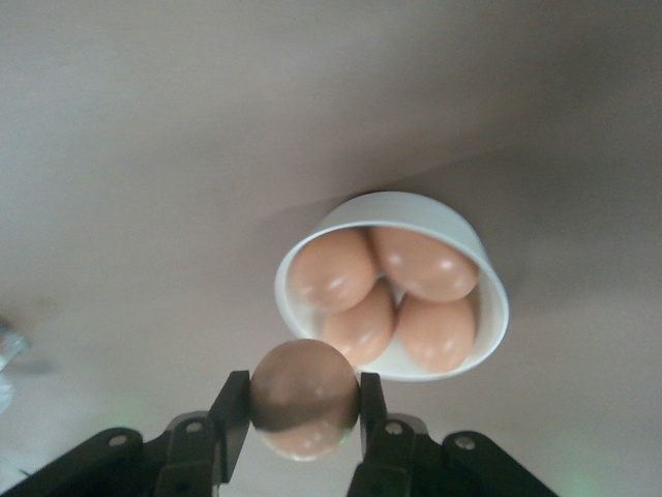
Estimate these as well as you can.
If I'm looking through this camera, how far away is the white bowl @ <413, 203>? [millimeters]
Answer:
Roughly 189 mm.
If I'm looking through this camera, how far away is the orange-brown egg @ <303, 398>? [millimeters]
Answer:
Roughly 137 mm.
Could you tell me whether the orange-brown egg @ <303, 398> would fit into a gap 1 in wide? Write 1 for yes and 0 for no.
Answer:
0
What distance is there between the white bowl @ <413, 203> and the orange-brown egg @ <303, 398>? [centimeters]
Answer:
Roughly 10.1 cm.
